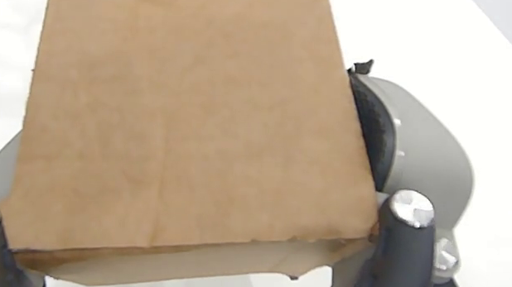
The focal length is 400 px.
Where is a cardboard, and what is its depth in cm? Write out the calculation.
Location: (193, 134)
Endpoints: (25, 118), (358, 123)
Span in pixels = √((358 - 25)² + (123 - 118)²) = 333 px
Physical span ≈ 7.5 cm
Depth = focal length × physical span / span in pixels = 400 × 7.5 / 333 = 9.0 cm
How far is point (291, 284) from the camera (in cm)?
22.5
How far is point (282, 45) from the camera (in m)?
0.098
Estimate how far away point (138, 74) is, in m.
0.095
